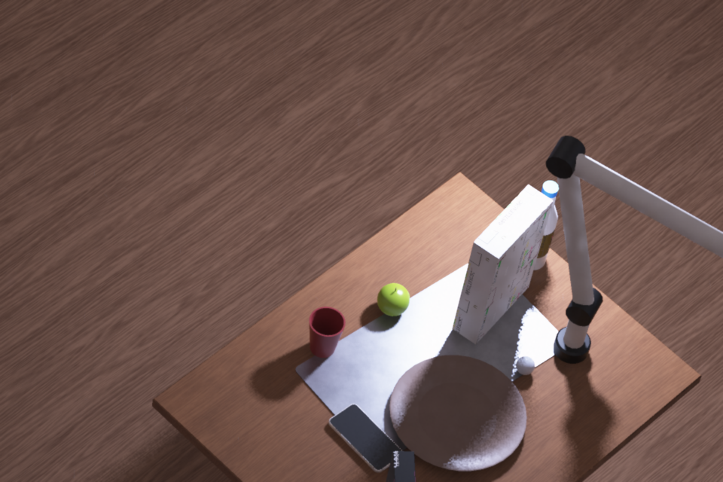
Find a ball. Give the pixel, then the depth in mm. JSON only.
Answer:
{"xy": [525, 365], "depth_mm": 5365}

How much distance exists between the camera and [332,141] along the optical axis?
6.463 m

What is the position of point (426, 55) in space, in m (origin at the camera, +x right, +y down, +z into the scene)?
(0.154, -0.440, 6.655)

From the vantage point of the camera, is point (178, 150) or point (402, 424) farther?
point (178, 150)

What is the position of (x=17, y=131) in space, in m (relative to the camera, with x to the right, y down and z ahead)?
(-0.781, -0.249, 6.373)

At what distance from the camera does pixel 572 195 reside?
16.679ft

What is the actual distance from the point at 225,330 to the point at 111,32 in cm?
87.9

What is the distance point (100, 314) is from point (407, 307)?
37.27 inches

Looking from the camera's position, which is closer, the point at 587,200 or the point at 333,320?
the point at 333,320

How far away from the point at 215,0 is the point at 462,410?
1712 mm

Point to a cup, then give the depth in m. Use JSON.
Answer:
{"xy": [325, 330], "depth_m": 5.372}

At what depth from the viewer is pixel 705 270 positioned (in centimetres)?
636.7

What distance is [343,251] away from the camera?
6.279 metres

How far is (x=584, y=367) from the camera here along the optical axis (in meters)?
5.424

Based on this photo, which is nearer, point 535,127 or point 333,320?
point 333,320

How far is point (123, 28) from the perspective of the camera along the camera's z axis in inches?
259.59

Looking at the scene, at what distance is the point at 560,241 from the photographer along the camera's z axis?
20.895 feet

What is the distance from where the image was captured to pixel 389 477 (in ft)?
16.654

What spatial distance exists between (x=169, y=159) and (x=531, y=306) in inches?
47.77
